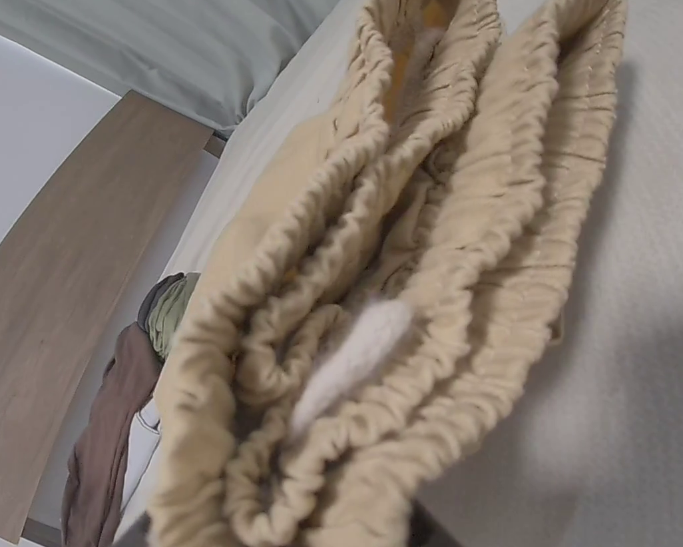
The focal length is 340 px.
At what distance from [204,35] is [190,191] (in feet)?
1.799

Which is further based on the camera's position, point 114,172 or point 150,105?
point 150,105

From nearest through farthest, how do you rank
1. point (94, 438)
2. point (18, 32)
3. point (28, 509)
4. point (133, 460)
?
point (133, 460)
point (94, 438)
point (28, 509)
point (18, 32)

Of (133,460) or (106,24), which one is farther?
(106,24)

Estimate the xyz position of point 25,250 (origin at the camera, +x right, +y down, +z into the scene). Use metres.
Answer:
(-0.874, -0.047, 0.717)

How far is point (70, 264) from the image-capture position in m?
0.789

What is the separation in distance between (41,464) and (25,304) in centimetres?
41.9

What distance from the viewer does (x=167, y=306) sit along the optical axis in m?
0.408

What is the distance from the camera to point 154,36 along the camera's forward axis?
3.061 feet

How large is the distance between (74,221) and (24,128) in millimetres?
455

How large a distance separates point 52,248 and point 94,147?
40.0 cm

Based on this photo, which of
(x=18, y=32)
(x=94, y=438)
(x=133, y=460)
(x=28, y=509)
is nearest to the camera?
(x=133, y=460)

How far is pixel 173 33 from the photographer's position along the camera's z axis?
92.5 centimetres

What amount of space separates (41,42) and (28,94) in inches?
8.95

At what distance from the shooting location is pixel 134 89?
1.077m

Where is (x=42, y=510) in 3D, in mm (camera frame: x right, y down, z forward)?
(-684, 602, 552)

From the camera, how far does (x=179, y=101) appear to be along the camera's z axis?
44.69 inches

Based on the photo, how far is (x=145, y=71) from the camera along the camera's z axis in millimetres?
1049

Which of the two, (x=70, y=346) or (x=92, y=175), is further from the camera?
(x=92, y=175)

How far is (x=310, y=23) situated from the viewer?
0.910m

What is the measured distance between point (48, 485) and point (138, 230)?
0.765 meters

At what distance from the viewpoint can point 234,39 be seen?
948mm

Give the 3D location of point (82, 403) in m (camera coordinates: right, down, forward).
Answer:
(-0.640, 0.350, 0.704)
